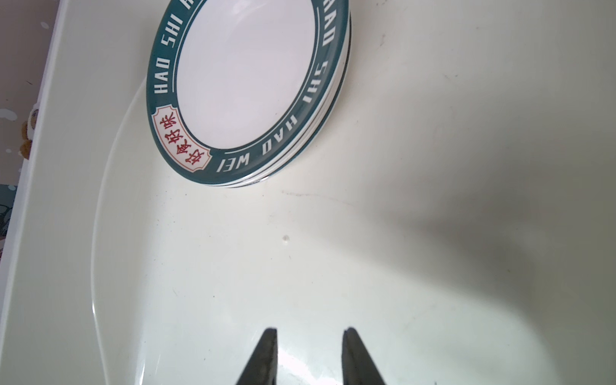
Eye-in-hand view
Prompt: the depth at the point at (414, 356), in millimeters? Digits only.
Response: 141

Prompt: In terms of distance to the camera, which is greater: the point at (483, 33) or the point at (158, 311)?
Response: point at (158, 311)

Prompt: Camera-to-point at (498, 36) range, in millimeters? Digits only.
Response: 137

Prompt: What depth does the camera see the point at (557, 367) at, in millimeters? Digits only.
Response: 115

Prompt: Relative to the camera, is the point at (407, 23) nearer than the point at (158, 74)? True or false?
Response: True

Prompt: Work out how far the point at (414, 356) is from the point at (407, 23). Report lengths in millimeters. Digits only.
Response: 184

